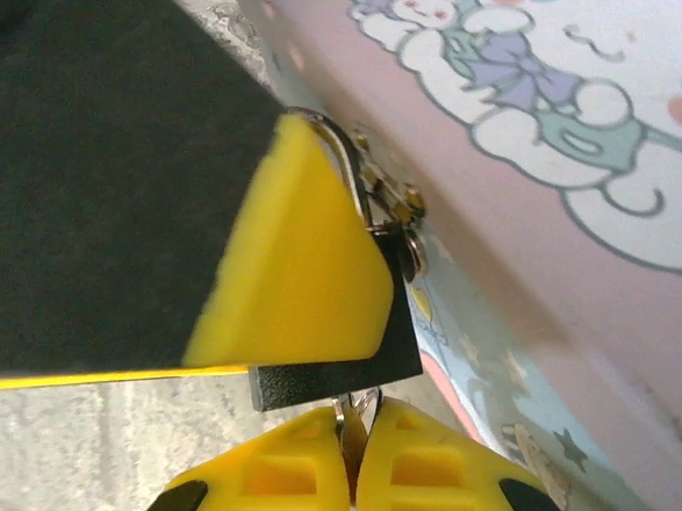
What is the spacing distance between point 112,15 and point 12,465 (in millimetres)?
172

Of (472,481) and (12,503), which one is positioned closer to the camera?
(472,481)

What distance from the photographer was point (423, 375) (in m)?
0.14

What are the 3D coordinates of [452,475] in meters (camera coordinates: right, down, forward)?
(0.017, 0.034, 0.068)

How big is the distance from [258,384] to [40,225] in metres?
0.04

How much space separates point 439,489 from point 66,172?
60mm

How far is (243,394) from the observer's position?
5.96 inches

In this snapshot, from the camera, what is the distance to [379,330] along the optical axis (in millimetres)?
79

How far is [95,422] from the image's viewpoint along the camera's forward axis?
0.16 m

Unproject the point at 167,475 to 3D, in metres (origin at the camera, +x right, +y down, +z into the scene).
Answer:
(-0.055, 0.070, 0.144)

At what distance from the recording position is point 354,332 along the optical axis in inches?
2.85

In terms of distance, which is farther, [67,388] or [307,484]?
[67,388]

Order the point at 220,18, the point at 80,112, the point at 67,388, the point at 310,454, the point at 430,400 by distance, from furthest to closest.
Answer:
1. the point at 220,18
2. the point at 67,388
3. the point at 430,400
4. the point at 310,454
5. the point at 80,112

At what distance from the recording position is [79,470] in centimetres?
15.2

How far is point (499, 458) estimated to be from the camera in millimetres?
69

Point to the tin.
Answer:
[580, 155]

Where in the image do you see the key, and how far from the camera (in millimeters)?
[357,412], 86 millimeters

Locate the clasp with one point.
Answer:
[390,199]

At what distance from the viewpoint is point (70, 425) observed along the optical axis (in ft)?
0.53
